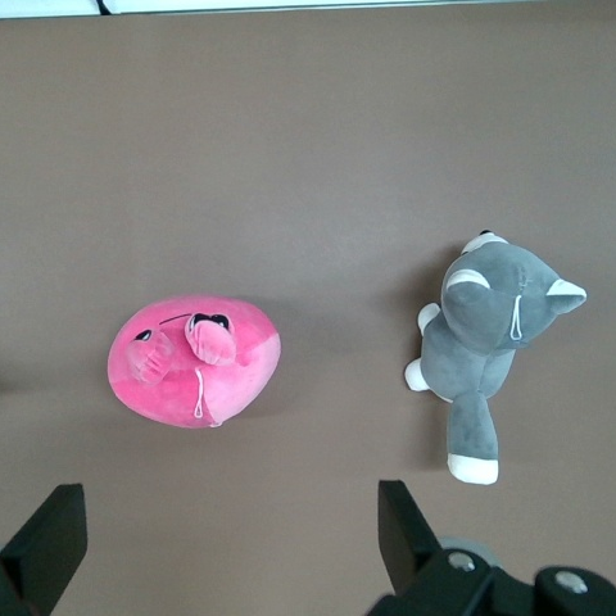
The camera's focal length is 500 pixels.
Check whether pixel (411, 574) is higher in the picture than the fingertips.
no
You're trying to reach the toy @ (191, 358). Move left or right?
left
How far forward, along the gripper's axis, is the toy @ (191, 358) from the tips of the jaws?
31.2 cm
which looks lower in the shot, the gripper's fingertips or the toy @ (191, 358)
the gripper's fingertips
